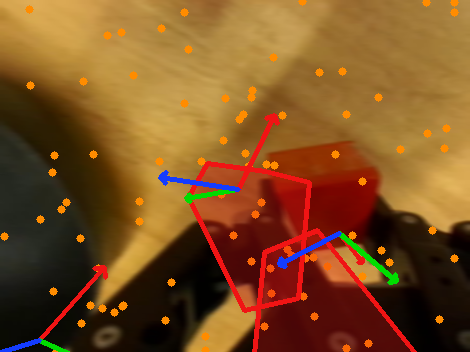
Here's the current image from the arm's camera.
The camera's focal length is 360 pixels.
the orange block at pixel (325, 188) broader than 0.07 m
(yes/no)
No

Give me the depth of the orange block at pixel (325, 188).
0.136 m

